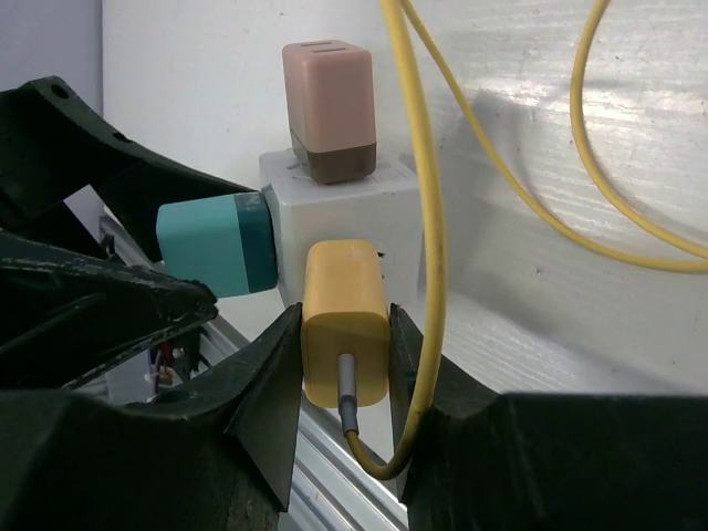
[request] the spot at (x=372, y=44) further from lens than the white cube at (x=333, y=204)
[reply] yes
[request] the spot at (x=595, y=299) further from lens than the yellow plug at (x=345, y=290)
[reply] yes
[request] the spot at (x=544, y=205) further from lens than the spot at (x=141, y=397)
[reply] no
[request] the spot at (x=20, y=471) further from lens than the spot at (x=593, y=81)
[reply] no
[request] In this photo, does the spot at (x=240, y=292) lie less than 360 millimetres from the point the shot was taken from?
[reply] yes
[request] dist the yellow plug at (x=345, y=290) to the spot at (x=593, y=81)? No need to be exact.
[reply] 118 millimetres
